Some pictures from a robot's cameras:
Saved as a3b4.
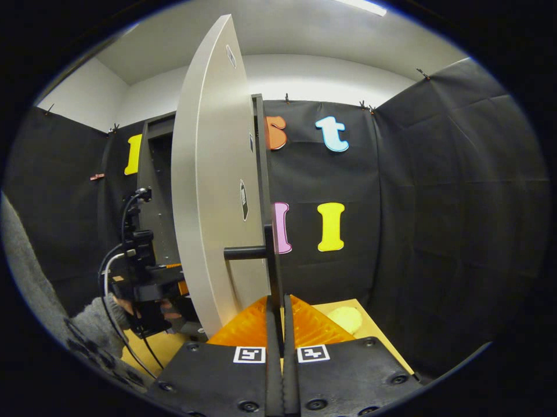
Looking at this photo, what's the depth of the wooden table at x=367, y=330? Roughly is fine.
approximately 445 millimetres
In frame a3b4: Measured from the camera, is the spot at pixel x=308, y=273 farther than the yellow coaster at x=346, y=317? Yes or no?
yes
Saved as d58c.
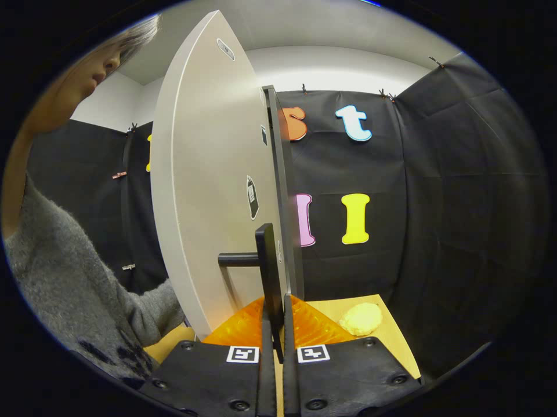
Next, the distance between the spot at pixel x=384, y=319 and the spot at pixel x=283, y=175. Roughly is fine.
approximately 632 millimetres
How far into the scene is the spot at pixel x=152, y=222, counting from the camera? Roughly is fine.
approximately 932 millimetres
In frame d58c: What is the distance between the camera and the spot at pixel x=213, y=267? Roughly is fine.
approximately 94 millimetres
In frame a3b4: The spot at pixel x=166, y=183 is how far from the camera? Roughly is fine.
approximately 541 millimetres
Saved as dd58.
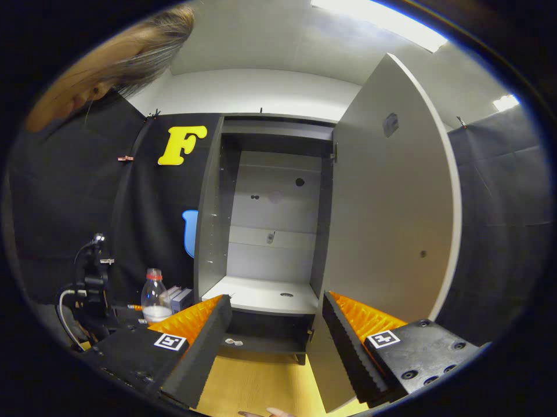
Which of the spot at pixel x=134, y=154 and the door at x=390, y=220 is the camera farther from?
the spot at pixel x=134, y=154
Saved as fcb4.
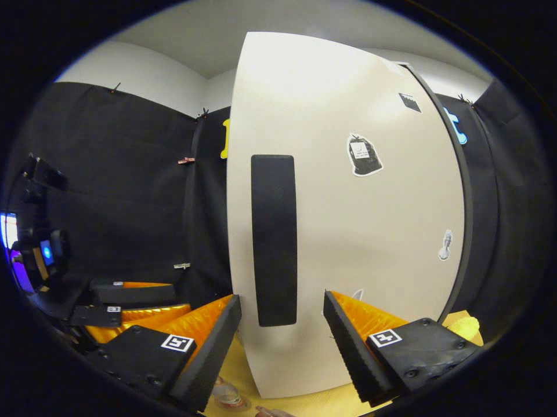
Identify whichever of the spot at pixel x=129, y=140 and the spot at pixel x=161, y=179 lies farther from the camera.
the spot at pixel x=161, y=179
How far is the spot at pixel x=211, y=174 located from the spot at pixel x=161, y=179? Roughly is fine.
approximately 298 millimetres
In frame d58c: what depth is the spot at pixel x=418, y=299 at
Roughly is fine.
approximately 658 millimetres
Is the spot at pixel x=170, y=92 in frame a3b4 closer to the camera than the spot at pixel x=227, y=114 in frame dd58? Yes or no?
no
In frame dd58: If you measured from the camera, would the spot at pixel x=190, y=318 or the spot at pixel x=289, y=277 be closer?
the spot at pixel x=190, y=318
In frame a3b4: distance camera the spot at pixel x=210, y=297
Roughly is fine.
approximately 77 millimetres
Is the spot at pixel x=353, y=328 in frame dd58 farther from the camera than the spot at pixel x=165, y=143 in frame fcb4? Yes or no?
no
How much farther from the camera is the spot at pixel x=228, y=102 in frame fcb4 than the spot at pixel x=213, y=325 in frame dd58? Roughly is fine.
995 millimetres
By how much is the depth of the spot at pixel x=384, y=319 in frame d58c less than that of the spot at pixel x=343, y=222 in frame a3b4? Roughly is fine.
448 millimetres
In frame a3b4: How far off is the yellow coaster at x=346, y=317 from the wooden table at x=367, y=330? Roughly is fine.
approximately 112 millimetres
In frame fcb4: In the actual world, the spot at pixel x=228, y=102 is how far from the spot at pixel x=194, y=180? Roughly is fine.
approximately 688 millimetres
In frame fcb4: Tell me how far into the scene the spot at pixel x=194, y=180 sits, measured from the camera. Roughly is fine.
approximately 1029 millimetres
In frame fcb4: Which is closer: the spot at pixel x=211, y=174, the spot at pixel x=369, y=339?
the spot at pixel x=369, y=339
